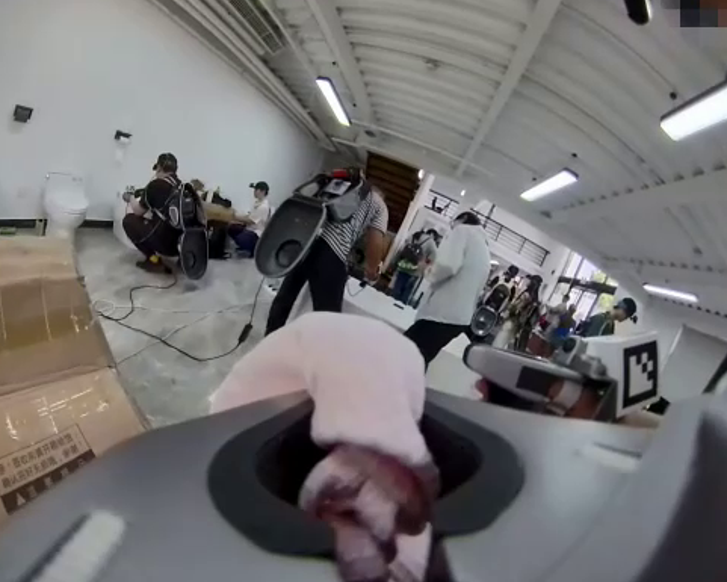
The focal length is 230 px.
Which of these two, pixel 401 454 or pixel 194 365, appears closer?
pixel 401 454

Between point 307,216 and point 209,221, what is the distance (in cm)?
181.7

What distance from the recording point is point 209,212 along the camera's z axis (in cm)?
211.0

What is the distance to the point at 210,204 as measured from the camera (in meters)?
2.139

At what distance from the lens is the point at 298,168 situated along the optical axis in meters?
4.299

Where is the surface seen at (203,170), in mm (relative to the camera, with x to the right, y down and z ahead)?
(-2167, -1622, 2423)

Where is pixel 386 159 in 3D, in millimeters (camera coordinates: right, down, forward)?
(474, -2661, 4160)

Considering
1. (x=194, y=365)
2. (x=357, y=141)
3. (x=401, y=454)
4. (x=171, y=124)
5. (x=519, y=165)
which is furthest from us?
(x=357, y=141)

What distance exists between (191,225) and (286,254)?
114.1 centimetres

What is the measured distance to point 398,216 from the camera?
462.4 cm

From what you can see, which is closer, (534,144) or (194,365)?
(194,365)

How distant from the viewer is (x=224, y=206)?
2.408 metres

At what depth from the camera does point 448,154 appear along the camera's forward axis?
2883 mm

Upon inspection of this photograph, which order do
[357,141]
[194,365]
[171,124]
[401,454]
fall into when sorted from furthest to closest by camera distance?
1. [357,141]
2. [171,124]
3. [194,365]
4. [401,454]

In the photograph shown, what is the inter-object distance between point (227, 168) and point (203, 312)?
246.9cm

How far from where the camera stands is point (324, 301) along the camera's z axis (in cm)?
128.0

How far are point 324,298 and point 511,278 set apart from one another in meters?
3.212

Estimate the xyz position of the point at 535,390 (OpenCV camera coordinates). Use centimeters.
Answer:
(14.3, 8.4, 15.6)

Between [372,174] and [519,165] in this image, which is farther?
[372,174]

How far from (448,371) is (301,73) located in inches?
153.06

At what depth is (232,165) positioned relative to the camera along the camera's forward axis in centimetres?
280.8

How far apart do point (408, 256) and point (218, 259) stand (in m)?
2.551

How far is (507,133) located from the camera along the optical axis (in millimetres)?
2050
